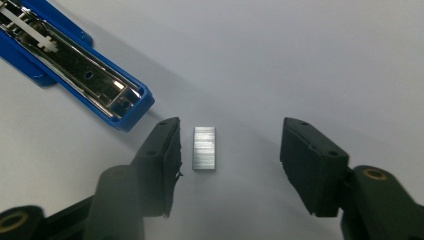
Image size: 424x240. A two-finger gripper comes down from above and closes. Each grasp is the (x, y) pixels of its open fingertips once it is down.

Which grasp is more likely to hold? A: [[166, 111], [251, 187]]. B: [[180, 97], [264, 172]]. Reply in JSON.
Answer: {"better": "A", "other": "slips"}

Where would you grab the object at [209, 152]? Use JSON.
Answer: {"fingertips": [[175, 148], [234, 148]]}

